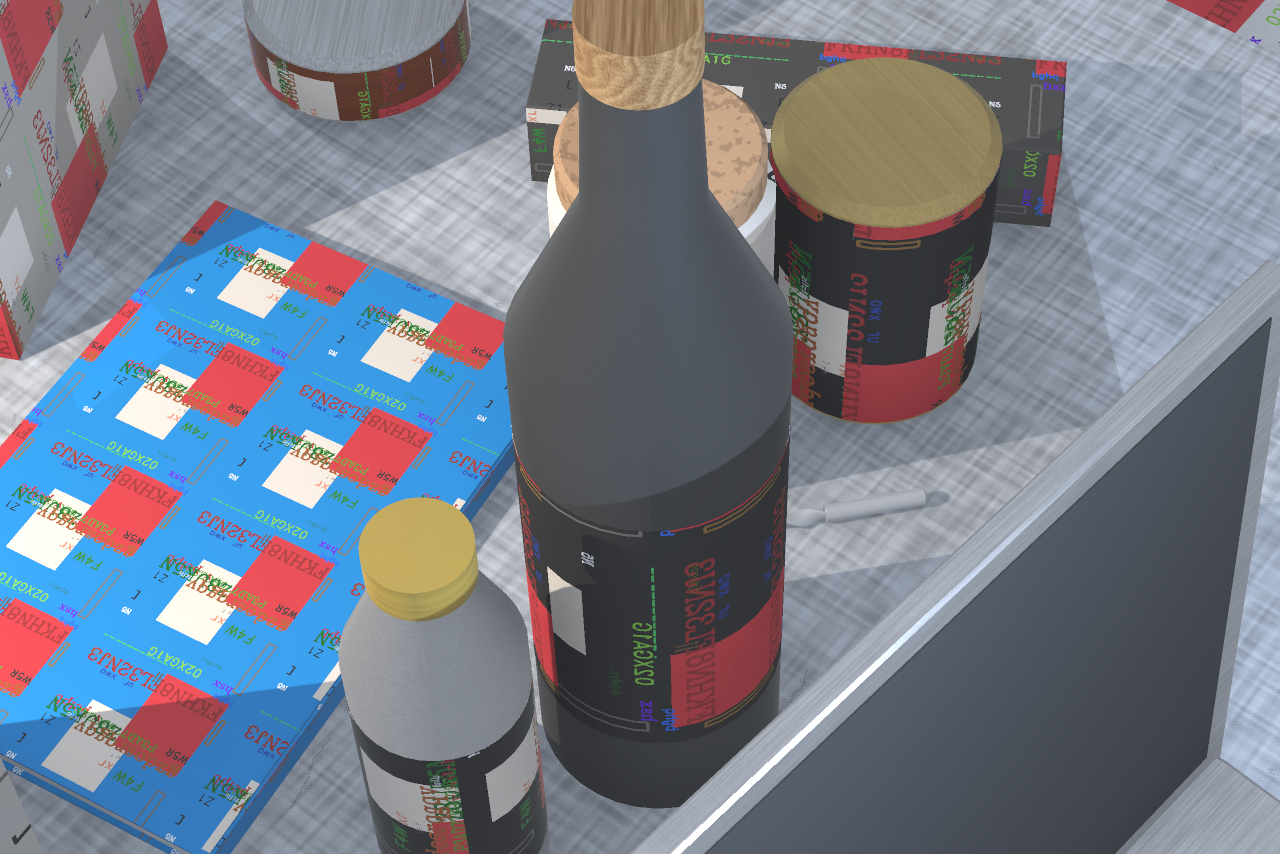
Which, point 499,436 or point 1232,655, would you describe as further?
point 499,436

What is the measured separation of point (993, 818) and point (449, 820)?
15.6 centimetres

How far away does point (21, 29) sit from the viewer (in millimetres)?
861

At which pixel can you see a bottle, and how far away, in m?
[441,692], 0.674 m

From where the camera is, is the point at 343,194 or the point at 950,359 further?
the point at 343,194

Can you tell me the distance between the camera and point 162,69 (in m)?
0.993

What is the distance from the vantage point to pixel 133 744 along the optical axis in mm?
797

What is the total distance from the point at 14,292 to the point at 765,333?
1.146 feet

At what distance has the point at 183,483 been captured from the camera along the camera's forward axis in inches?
33.79

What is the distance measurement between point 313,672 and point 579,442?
7.87 inches

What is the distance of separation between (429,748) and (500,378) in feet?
0.725

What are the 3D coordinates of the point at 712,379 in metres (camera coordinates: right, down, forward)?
(0.018, -0.012, 0.639)

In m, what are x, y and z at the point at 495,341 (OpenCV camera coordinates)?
(-0.051, -0.030, 0.893)

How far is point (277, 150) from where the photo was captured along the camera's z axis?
3.168ft

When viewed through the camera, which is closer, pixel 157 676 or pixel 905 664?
pixel 905 664

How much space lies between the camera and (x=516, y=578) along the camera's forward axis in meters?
0.845

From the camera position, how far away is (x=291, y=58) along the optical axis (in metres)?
0.950

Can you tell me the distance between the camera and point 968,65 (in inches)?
36.55
